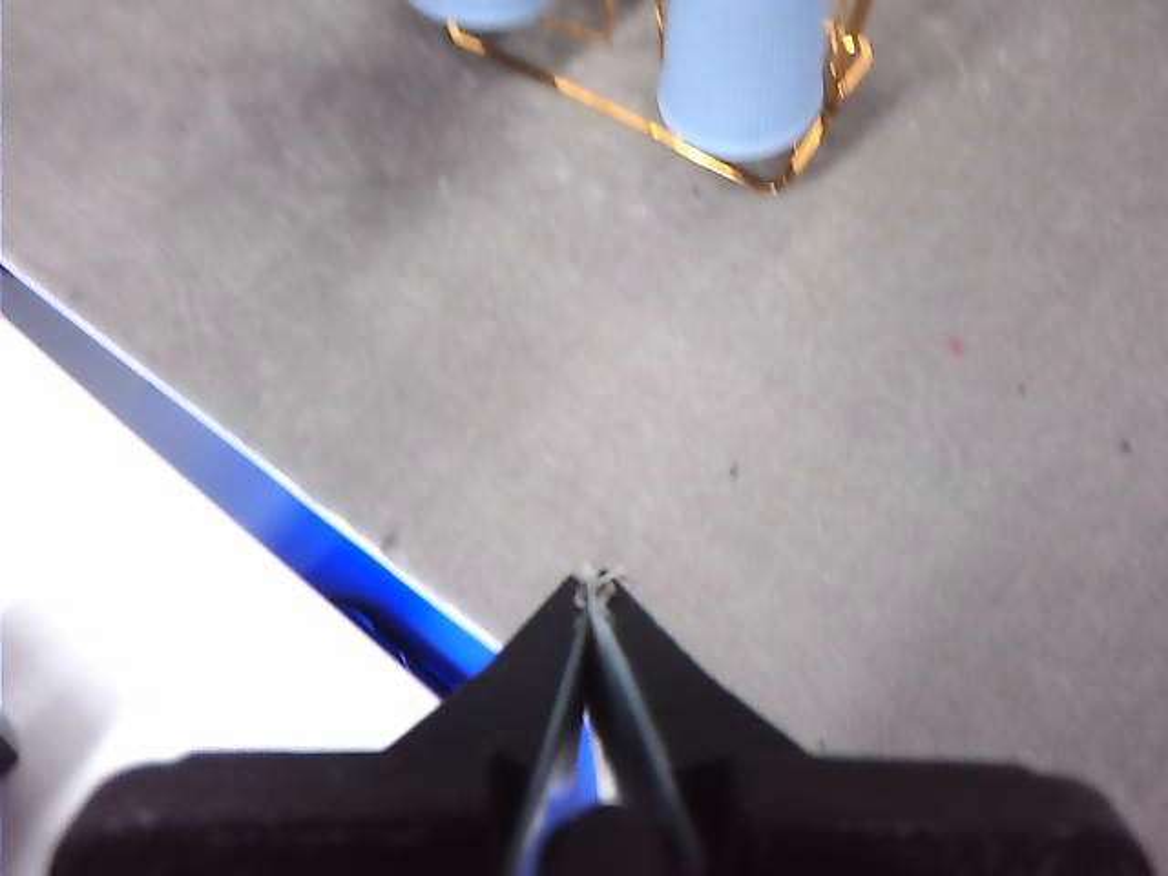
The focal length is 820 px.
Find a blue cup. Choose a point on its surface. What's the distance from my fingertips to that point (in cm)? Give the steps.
Where the fingertips would meet: at (598, 593), depth ≈ 13.4 cm
Blue cup: at (740, 92), depth ≈ 37.6 cm
Ahead = object depth - fingertip depth = 37.6 - 13.4 = 24.2 cm
Right of the fingertips ≈ 6.4 cm
Down from the fingertips ≈ -18.2 cm
Distance = sqrt(ahead^2 + right^2 + down^2) = sqrt(24.2^2 + 6.4^2 + (-18.2)^2) = 30.9 cm
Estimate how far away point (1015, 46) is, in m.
0.487
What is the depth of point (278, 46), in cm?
48.8
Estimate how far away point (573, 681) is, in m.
0.107
